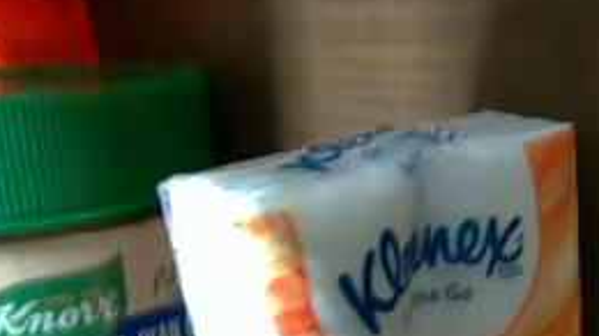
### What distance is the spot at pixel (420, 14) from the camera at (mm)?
It's 122 mm away.

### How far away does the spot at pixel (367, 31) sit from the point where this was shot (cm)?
Approximately 13.2 cm.

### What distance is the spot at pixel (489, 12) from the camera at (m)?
About 0.111 m.

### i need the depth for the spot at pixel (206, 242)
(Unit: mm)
It's about 84 mm away.

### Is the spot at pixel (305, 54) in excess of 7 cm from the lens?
yes

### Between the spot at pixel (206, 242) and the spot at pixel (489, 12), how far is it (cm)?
About 5.6 cm.

